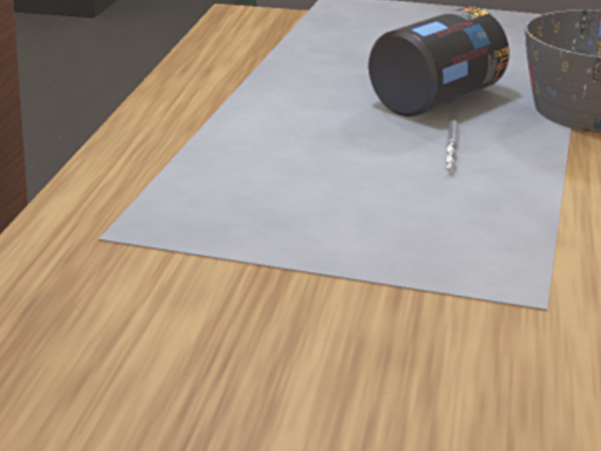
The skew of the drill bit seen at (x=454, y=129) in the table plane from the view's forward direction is 8°.
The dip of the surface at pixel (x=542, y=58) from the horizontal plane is 80°.
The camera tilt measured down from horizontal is 27°.
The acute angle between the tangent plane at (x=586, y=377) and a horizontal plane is 0°.
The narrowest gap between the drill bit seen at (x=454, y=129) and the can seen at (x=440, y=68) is 19 millimetres.
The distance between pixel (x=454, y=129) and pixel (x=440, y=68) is 52 millimetres.
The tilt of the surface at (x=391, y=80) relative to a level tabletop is 90°.
